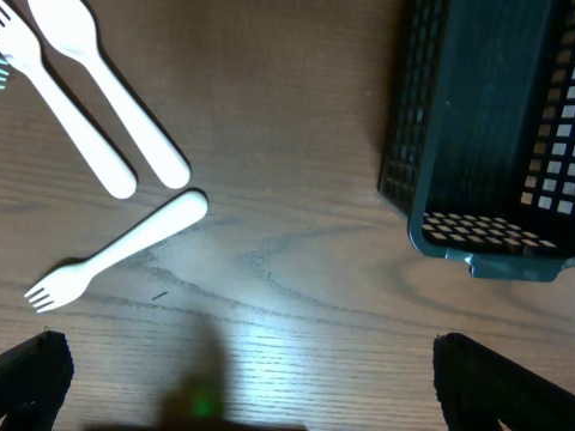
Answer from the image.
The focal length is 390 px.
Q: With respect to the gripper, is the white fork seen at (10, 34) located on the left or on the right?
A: I'm going with left.
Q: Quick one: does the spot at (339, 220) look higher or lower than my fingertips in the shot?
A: The spot at (339, 220) is higher in the shot.
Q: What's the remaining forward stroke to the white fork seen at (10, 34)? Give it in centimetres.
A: Still 21.3 cm.
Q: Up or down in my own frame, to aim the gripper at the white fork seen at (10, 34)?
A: It's up in the gripper's frame.
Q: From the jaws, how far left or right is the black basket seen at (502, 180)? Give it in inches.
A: Maybe 7.8 in right.
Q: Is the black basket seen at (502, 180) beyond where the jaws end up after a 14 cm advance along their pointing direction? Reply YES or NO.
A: YES.
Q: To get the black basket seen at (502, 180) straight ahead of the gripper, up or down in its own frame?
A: It's down in the gripper's frame.
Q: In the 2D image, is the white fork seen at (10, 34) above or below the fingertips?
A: The white fork seen at (10, 34) appears above the fingertips in the 2D image.
